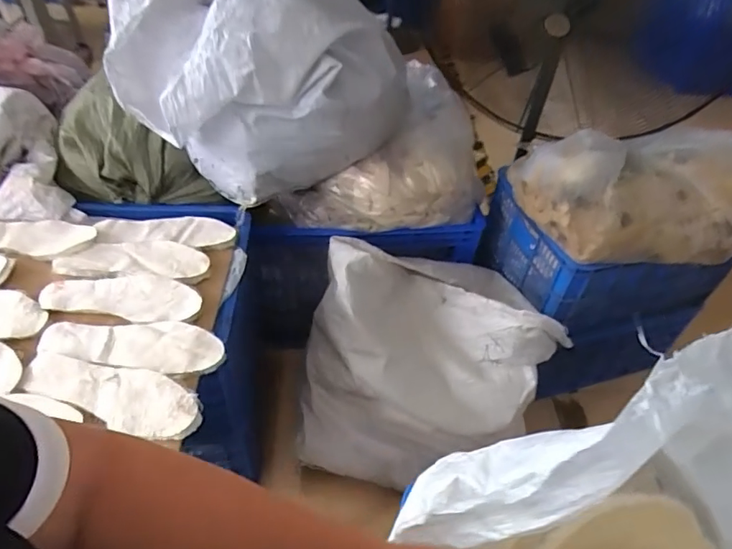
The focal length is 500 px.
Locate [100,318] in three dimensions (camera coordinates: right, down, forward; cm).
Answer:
(-44.0, 7.4, 86.4)

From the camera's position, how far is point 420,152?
1.175m

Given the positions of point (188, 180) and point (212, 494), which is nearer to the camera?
point (212, 494)

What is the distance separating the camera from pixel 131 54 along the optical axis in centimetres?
99.9

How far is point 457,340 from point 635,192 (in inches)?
19.88

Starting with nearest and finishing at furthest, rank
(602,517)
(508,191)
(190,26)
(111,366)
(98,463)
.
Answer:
(98,463)
(602,517)
(111,366)
(190,26)
(508,191)

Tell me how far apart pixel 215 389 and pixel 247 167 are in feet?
1.422

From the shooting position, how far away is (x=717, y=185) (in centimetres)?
104.2

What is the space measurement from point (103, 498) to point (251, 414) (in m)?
0.783

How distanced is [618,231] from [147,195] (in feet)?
3.271

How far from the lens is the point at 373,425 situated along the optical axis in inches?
43.37

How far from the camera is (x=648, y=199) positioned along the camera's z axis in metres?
1.030

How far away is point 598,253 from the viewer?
1.039m

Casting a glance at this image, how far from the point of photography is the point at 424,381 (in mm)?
1126

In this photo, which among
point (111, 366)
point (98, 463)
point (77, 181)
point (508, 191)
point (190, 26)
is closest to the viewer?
point (98, 463)

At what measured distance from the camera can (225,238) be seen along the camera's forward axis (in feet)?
3.261

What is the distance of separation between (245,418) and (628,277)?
0.923 m

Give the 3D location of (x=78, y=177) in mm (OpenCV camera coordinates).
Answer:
(-585, -199, 1063)

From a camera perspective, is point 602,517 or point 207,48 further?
point 207,48

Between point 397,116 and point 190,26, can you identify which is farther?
point 397,116

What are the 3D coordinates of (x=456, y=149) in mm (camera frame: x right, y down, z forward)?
(220, -300, 1189)

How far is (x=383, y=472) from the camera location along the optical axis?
1.137m

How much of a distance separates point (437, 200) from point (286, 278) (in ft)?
1.477
